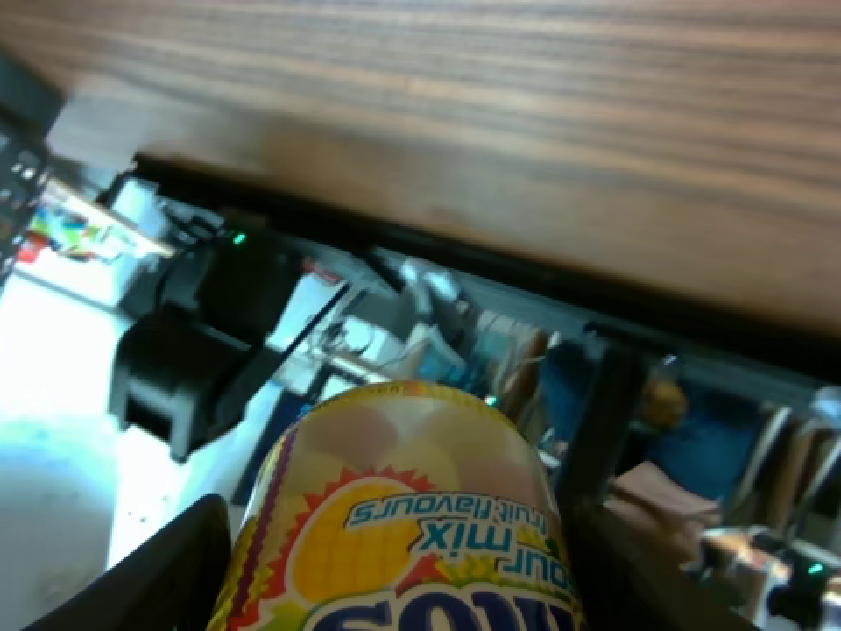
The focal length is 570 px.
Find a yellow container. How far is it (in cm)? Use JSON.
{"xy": [398, 537], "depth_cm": 7.2}
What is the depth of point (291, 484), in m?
0.084
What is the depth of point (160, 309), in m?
0.361
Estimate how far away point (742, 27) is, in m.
0.114
